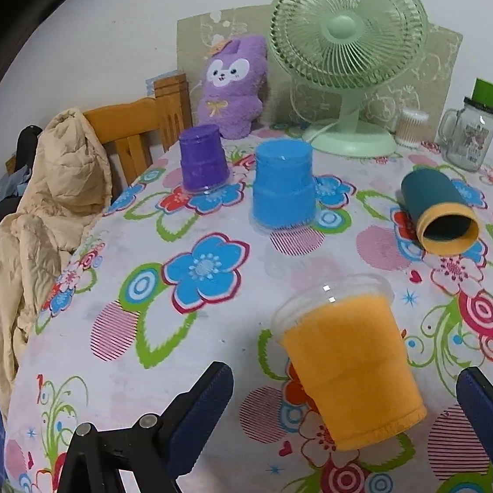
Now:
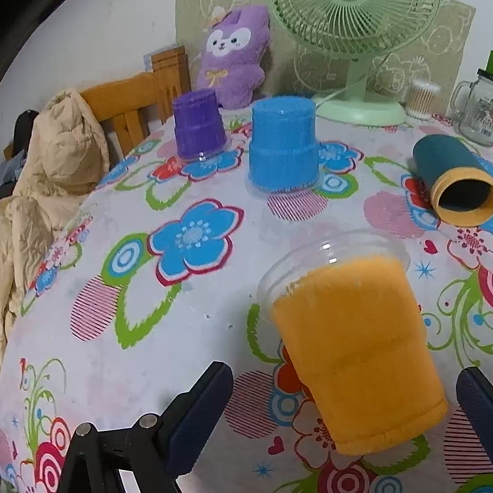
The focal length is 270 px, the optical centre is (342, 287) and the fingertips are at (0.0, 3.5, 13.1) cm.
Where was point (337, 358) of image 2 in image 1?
[335, 375]
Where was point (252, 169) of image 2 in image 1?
[256, 207]
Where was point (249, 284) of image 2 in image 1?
[258, 313]
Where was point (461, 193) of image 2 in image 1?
[443, 226]
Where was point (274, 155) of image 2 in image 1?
[276, 196]
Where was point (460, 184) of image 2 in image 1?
[442, 219]
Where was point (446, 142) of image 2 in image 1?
[431, 178]
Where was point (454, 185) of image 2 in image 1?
[437, 220]
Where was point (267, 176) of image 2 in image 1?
[270, 215]
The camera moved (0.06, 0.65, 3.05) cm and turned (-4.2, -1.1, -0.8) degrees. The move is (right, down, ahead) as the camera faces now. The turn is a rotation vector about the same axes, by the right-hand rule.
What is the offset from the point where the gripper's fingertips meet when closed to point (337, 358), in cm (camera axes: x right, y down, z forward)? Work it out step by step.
Match in image 1: (335, 375)
Lens distortion: small
Corrected for the turn = (335, 375) rotated by (4.2, 1.1, 0.8) degrees = (339, 353)
Parallax in y = 353 - 358 = -5 px, too small to triangulate
Depth ≈ 9.7 cm
Right of the camera = (x - centre x) · depth / focal length = (337 - 342) · 9.7 / 270 = -0.2 cm
Down from the camera = (y - centre y) · depth / focal length = (358 - 287) · 9.7 / 270 = 2.6 cm
From the fingertips = (right, down, depth) - fingertips = (-0.2, 2.6, 9.7) - (0.0, 3.5, 13.1) = (-0.2, -0.9, -3.4) cm
Is that point where the fingertips would close? maybe
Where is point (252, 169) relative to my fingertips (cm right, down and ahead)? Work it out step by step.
Match in image 1: (256, 207)
Lens distortion: too large to triangulate
Depth ≈ 21.2 cm
Right of the camera ≈ -7.9 cm
Down from the camera ≈ -10.4 cm
From the fingertips = (right, down, depth) - fingertips = (-7.9, -10.4, 21.2) - (0.0, 3.5, 13.1) = (-7.9, -13.9, 8.1) cm
Is that point where the fingertips would close? no
